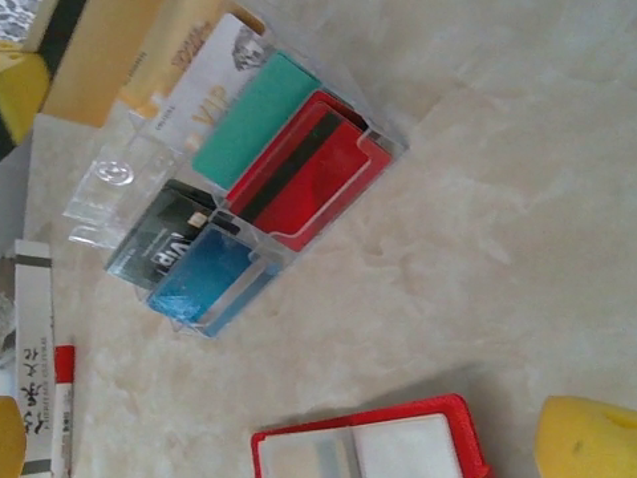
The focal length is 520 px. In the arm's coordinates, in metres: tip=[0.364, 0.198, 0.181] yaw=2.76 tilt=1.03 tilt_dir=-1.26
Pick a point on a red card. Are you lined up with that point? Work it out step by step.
Red card: pixel (312, 175)
Going straight down, the gripper lands at: (588, 392)
Gap right in the picture: about -0.116 m
Gap up in the picture: about 0.116 m
Picture right, in the arm's axes = (cos(yaw), sin(yaw)) = (cos(2.76), sin(2.76)) = (-0.928, 0.372)
Picture up, in the arm's axes = (-sin(yaw), cos(yaw)) = (-0.372, -0.928)
Move = gap right * picture right + gap up * picture up = -0.116 * (-0.928, 0.372) + 0.116 * (-0.372, -0.928) = (0.064, -0.151) m
Target = tip + move = (0.364, 0.198) + (0.064, -0.151) = (0.428, 0.047) m
Distance to move = sqrt(0.064^2 + (-0.151)^2) = 0.164 m
Lined up (within 0.02 m)? 0.164 >= 0.02, so no
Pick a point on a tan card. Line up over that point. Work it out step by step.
Tan card: pixel (104, 24)
Going straight down, the gripper lands at: (588, 392)
Gap right in the picture: about -0.139 m
Gap up in the picture: about 0.168 m
Picture right, in the arm's axes = (cos(yaw), sin(yaw)) = (cos(2.76), sin(2.76)) = (-0.928, 0.372)
Picture up, in the arm's axes = (-sin(yaw), cos(yaw)) = (-0.372, -0.928)
Move = gap right * picture right + gap up * picture up = -0.139 * (-0.928, 0.372) + 0.168 * (-0.372, -0.928) = (0.066, -0.208) m
Target = tip + move = (0.364, 0.198) + (0.066, -0.208) = (0.430, -0.010) m
Distance to move = sqrt(0.066^2 + (-0.208)^2) = 0.218 m
Lined up already (within 0.02 m)? 0.218 >= 0.02, so no
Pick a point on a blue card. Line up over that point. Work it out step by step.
Blue card: pixel (197, 280)
Going straight down, the gripper lands at: (588, 392)
Gap right in the picture: about -0.211 m
Gap up in the picture: about 0.067 m
Picture right, in the arm's axes = (cos(yaw), sin(yaw)) = (cos(2.76), sin(2.76)) = (-0.928, 0.372)
Picture up, in the arm's axes = (-sin(yaw), cos(yaw)) = (-0.372, -0.928)
Move = gap right * picture right + gap up * picture up = -0.211 * (-0.928, 0.372) + 0.067 * (-0.372, -0.928) = (0.171, -0.141) m
Target = tip + move = (0.364, 0.198) + (0.171, -0.141) = (0.535, 0.057) m
Distance to move = sqrt(0.171^2 + (-0.141)^2) = 0.222 m
Lined up already (within 0.02 m)? 0.222 >= 0.02, so no
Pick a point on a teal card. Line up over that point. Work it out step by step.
Teal card: pixel (251, 120)
Going straight down, the gripper lands at: (588, 392)
Gap right in the picture: about -0.129 m
Gap up in the picture: about 0.143 m
Picture right, in the arm's axes = (cos(yaw), sin(yaw)) = (cos(2.76), sin(2.76)) = (-0.928, 0.372)
Picture up, in the arm's axes = (-sin(yaw), cos(yaw)) = (-0.372, -0.928)
Move = gap right * picture right + gap up * picture up = -0.129 * (-0.928, 0.372) + 0.143 * (-0.372, -0.928) = (0.067, -0.181) m
Target = tip + move = (0.364, 0.198) + (0.067, -0.181) = (0.431, 0.017) m
Distance to move = sqrt(0.067^2 + (-0.181)^2) = 0.193 m
Lined up already (within 0.02 m)? 0.193 >= 0.02, so no
